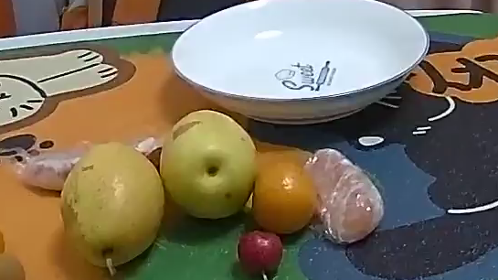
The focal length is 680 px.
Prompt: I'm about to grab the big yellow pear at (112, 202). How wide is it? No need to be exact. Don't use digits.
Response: six centimetres

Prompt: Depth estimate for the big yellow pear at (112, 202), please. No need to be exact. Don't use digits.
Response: thirty-seven centimetres

